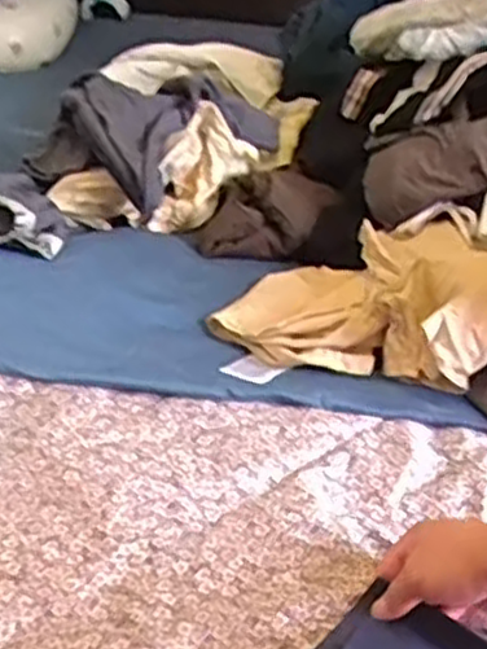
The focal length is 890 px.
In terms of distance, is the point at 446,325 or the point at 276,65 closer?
the point at 446,325

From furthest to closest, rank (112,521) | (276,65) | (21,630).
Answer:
(276,65), (112,521), (21,630)

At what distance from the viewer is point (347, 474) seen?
708 mm

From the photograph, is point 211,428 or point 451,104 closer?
point 211,428

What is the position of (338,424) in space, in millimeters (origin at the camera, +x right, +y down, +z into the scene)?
(82, 86, 750)

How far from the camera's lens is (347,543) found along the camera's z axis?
25.54 inches

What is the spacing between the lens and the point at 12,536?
2.076ft

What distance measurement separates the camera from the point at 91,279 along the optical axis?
870 millimetres

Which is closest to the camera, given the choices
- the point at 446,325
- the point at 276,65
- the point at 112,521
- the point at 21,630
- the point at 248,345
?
the point at 21,630

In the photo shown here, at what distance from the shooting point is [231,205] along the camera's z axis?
37.26 inches

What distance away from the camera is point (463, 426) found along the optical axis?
2.472ft

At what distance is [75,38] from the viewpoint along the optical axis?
5.482ft

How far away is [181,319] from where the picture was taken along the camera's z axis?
0.859 meters

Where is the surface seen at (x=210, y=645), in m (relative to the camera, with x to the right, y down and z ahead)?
(-0.021, 0.205, 0.558)

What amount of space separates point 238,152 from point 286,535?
0.501m

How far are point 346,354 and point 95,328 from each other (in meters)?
0.231

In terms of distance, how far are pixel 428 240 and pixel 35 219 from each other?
0.380 metres

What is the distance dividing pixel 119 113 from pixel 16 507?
434 mm

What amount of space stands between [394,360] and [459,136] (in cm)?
23.8

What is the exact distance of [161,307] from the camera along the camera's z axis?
864mm

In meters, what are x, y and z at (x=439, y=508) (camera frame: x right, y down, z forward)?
(0.153, 0.143, 0.677)

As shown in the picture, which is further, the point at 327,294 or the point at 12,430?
the point at 327,294

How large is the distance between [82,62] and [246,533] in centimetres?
118.5
